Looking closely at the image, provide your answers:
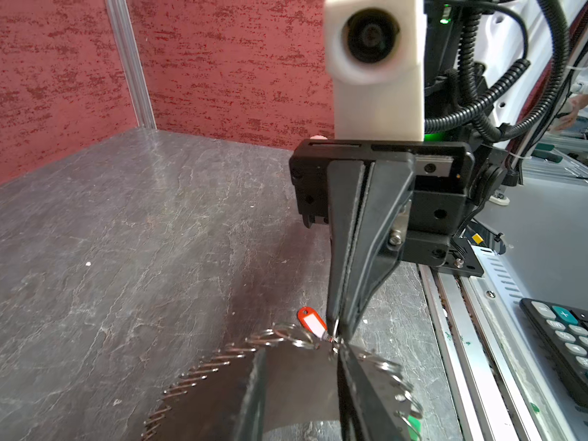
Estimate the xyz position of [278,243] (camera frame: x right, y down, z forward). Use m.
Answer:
(-0.022, 0.032, 0.369)

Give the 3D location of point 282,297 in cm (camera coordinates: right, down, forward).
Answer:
(-1.3, 8.5, 29.6)

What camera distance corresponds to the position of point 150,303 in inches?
11.09

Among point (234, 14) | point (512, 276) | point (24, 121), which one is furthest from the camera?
point (234, 14)

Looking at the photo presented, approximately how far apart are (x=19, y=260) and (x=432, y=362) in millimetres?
493

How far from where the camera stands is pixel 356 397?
0.068m

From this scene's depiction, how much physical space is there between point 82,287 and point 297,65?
1.932 feet

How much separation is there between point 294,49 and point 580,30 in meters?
0.567

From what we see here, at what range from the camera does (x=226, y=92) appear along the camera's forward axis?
0.682m

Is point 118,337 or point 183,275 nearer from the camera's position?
point 118,337

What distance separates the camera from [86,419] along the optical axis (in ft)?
0.652

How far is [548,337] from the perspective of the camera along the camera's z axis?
0.248 meters

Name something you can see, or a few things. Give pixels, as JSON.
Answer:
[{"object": "keys", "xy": [312, 322]}, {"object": "green tag", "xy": [414, 424]}]

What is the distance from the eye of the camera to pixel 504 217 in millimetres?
462

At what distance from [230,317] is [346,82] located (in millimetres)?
244

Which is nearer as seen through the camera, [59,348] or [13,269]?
[59,348]

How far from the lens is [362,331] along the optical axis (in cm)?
26.8

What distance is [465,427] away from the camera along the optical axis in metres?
0.209
